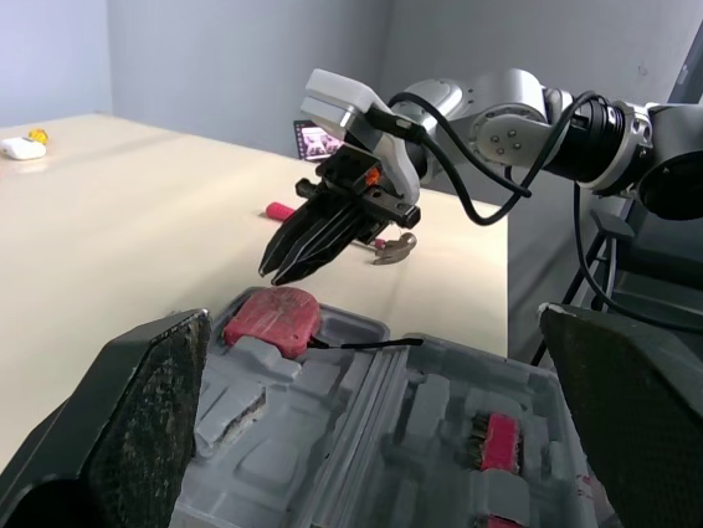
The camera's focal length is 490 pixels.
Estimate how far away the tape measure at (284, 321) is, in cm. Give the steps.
Actual size ~ 5.9 cm
Endpoints: (237, 310), (318, 329)
Size in pixels = sqrt((318 - 237)**2 + (329 - 310)**2) = 83 px
Depth = focal length * actual size / size in pixels = 490 * 5.9 / 83 = 34.8 cm
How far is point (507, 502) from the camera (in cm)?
23.3
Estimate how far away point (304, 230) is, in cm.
35.2
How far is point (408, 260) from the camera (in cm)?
51.5
